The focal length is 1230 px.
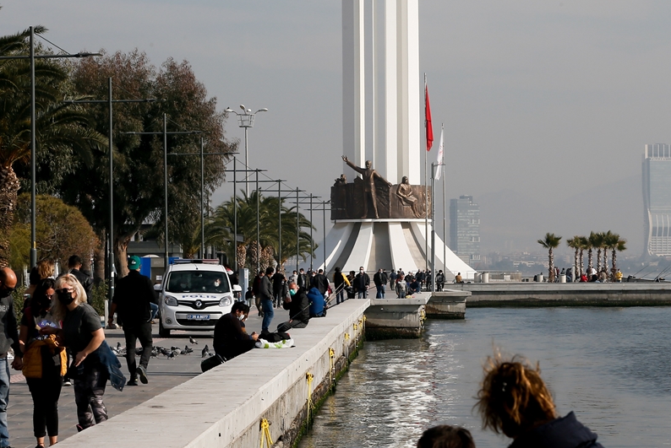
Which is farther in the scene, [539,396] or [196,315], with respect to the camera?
[196,315]

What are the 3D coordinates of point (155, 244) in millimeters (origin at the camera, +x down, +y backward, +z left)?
(943, -57599, 8361)

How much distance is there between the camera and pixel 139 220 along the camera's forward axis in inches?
2234

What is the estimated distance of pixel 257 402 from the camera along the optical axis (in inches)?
436

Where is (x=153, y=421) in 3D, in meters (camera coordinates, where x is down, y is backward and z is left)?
(1.46, -9.14, 1.34)

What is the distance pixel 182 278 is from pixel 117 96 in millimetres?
27779

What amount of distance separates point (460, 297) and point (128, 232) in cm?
1594

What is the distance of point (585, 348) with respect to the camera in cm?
3892

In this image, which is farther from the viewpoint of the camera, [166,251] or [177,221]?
[177,221]

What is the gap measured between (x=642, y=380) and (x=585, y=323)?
26.1m

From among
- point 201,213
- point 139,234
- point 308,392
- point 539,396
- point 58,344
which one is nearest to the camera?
point 539,396

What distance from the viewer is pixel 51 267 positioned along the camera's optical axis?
437 inches

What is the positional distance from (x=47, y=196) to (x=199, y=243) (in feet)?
82.2

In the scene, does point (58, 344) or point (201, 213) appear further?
point (201, 213)

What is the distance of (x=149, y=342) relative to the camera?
56.1 feet

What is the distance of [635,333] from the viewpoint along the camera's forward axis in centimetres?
4791

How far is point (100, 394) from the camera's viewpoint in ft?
34.7

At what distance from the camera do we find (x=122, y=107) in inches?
2190

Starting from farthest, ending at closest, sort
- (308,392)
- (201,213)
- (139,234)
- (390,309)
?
(139,234) → (201,213) → (390,309) → (308,392)

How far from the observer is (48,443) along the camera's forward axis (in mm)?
10595

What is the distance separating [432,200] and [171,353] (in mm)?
57773

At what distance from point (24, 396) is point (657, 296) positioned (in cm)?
6036

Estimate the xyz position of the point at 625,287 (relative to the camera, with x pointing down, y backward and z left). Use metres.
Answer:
(3.64, -70.45, -16.67)
